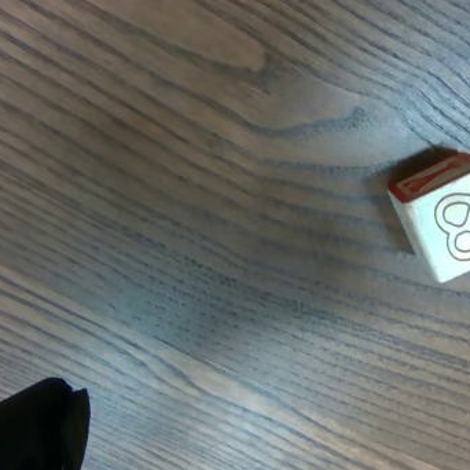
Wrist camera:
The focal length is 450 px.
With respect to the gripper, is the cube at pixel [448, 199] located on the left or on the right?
Right, I think.
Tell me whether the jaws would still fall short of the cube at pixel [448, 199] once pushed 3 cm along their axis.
Yep
